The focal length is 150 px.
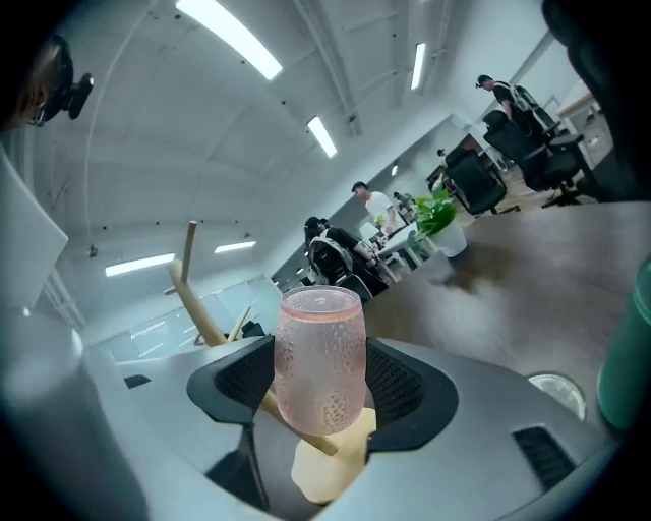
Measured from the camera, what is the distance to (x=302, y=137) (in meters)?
2.945

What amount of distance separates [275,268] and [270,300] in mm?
1171

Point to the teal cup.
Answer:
(626,365)

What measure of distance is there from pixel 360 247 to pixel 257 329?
10.109ft

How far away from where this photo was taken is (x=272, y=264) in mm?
5236

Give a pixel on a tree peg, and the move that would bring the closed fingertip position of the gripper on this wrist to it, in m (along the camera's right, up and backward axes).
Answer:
(197,307), offset (-0.137, 0.000, -0.039)

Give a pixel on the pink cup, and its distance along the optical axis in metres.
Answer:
[319, 354], 0.069 metres

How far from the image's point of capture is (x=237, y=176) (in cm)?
276.3

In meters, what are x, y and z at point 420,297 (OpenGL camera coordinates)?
(0.265, -0.097, -0.370)

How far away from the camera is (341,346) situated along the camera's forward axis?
0.231ft

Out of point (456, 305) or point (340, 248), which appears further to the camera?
point (340, 248)

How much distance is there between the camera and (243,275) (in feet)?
14.734

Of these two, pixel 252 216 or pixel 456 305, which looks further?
pixel 252 216

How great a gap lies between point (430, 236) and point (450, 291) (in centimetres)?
18.9

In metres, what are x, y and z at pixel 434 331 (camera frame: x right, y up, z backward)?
(0.212, -0.132, -0.239)

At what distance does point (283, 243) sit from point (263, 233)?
0.895 metres

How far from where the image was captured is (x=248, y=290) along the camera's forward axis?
14.070ft

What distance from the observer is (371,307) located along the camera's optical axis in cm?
55.5

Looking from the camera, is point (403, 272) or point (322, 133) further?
point (403, 272)

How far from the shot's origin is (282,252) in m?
5.042
